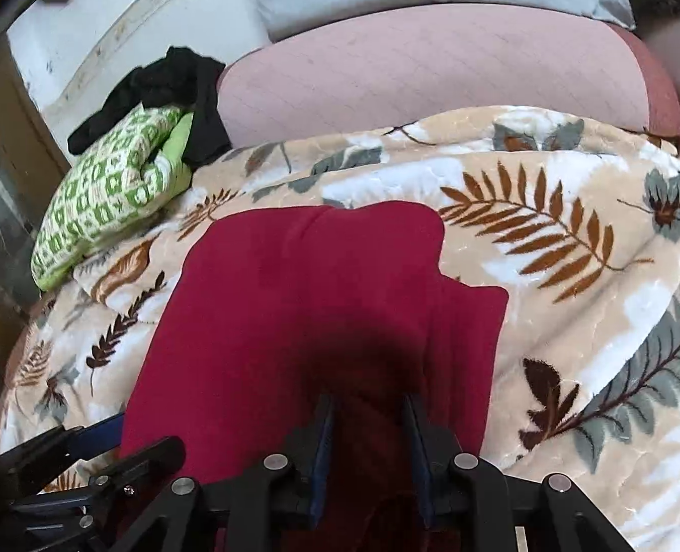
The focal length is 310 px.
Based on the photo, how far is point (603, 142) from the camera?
24.0cm

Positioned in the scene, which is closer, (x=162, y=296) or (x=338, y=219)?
(x=338, y=219)

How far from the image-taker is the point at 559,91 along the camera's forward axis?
0.833 ft

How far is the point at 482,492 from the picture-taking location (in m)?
0.054

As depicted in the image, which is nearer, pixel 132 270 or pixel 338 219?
pixel 338 219

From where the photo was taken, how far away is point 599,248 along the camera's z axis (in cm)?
17.0

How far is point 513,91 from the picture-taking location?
0.279m

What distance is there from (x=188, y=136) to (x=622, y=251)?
0.611 m

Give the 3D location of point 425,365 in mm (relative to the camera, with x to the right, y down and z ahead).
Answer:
(36, 38, 124)

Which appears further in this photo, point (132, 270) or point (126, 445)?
point (132, 270)

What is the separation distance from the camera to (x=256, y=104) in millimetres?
399

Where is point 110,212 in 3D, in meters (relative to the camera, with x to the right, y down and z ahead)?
(-0.374, -0.120, 0.400)

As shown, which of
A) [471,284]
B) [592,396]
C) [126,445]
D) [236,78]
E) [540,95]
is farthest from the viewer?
[236,78]

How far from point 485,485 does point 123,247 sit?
0.546m

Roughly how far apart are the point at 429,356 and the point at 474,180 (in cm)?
18.4

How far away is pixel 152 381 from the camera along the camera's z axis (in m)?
0.152

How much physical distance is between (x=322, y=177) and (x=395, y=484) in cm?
27.3

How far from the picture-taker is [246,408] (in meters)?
0.128

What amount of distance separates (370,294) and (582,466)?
0.447 feet

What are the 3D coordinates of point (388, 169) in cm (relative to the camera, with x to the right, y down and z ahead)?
(4.2, -9.9, 27.1)

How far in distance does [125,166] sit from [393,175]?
40.0 cm

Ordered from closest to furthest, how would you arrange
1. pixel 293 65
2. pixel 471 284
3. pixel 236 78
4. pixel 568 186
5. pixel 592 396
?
pixel 592 396 → pixel 471 284 → pixel 568 186 → pixel 293 65 → pixel 236 78

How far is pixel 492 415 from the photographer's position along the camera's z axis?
0.414 feet
